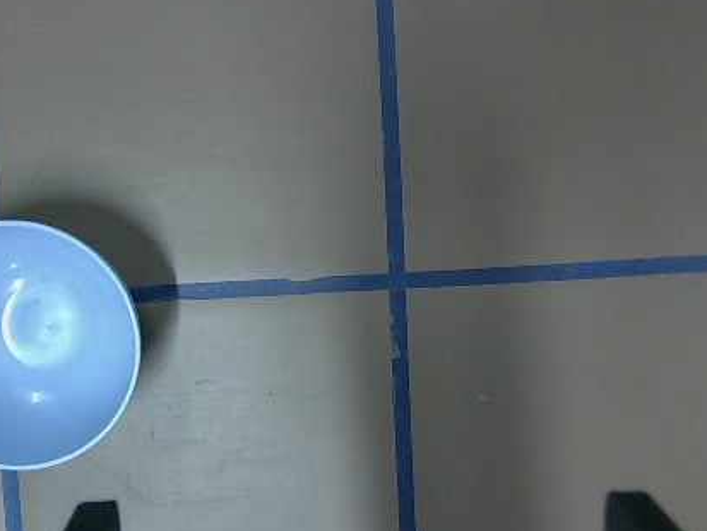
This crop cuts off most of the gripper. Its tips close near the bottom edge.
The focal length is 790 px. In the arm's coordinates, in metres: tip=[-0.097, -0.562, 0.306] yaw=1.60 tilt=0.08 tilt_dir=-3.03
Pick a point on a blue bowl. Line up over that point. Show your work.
Blue bowl: at (14, 328)
Going straight down, the gripper lands at: (324, 308)
Gap right in the picture ≈ -0.184 m
Gap up in the picture ≈ -0.008 m
Picture right, in the arm's axes = (cos(yaw), sin(yaw)) = (cos(1.60), sin(1.60)) = (-0.029, 1.000)
Picture up, in the arm's axes = (-sin(yaw), cos(yaw)) = (-1.000, -0.029)
Move = gap right × picture right + gap up × picture up = -0.184 × (-0.029, 1.000) + (-0.008) × (-1.000, -0.029) = (0.013, -0.184) m
Target = tip + move = (-0.097, -0.562) + (0.013, -0.184) = (-0.084, -0.746) m
Length of the move = √(0.013² + (-0.184)²) = 0.184 m
Lined up before the move (within 0.02 m)? 0.184 ≥ 0.02, so no
